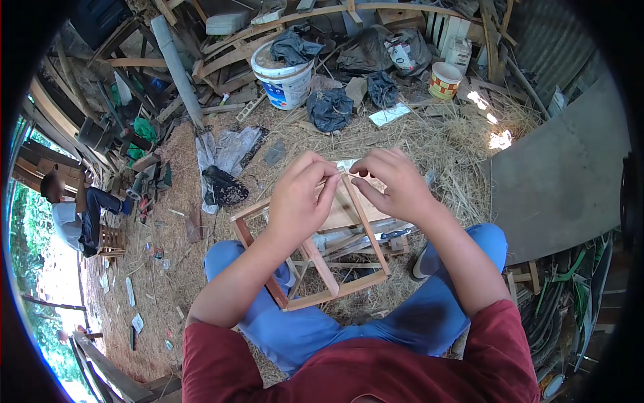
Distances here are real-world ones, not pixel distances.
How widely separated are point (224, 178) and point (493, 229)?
109.7 centimetres

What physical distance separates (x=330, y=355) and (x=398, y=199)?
0.323 m

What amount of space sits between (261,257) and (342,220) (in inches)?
15.63

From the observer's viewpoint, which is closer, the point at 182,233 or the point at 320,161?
the point at 320,161

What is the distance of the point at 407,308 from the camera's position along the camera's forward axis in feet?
1.350

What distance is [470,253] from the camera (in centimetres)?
26.4

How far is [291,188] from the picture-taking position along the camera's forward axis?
0.257m

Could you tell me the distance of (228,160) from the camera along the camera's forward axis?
1015mm

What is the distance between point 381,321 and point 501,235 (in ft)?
1.206

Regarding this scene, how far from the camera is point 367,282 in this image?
35.6 centimetres

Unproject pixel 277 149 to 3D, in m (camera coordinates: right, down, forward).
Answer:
(-0.238, -0.288, 1.033)

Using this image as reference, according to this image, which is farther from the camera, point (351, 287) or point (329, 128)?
point (329, 128)

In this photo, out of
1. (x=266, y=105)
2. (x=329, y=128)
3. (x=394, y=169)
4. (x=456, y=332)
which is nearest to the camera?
(x=394, y=169)

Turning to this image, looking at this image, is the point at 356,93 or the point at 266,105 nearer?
the point at 356,93

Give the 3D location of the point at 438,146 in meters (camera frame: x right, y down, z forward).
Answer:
(0.574, -0.285, 0.881)

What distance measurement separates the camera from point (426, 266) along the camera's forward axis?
0.665m

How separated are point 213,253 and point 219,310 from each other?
0.136 metres

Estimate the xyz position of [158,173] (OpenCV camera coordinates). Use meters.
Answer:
(-1.024, -0.193, 0.966)

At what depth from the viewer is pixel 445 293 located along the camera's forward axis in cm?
35.1

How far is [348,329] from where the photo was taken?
0.465m

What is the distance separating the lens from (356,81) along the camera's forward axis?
1010 mm

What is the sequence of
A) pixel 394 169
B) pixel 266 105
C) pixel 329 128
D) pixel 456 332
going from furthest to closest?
pixel 266 105, pixel 329 128, pixel 456 332, pixel 394 169

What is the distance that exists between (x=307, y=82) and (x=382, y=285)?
3.407 feet
